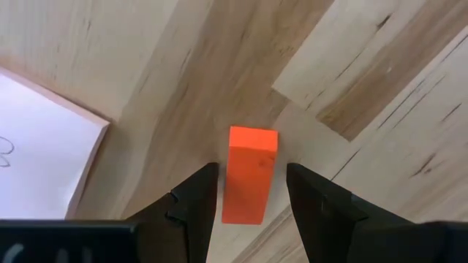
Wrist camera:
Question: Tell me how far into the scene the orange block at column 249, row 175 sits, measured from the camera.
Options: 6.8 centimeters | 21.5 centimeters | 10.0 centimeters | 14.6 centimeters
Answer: 10.0 centimeters

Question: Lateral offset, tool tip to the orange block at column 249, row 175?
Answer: Left 0.4 centimeters.

